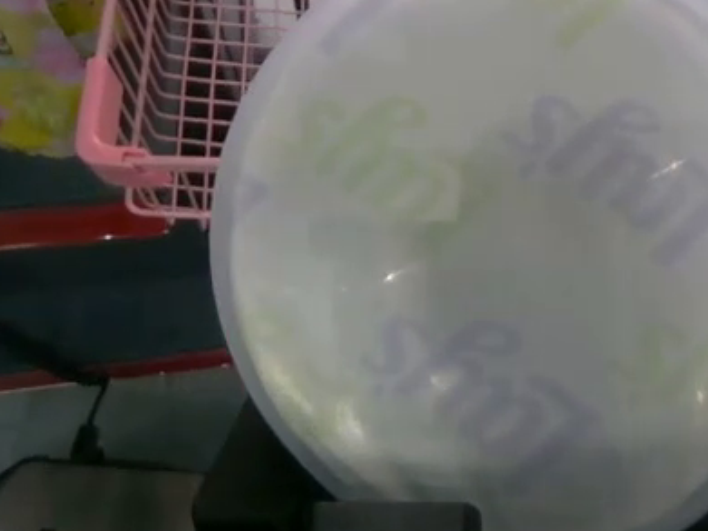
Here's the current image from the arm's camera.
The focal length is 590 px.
Operator: Less than 0.56 meters between the lens and the point at <91, 484>?
Robot: Nope.
Operator: Distance of the point at <51, 508> from camera < 0.6 meters?
Robot: Nope.
Operator: So how far away from us is the point at <104, 501> in this picture (m)? Reply in plain English.
Robot: It's roughly 0.763 meters from the lens.
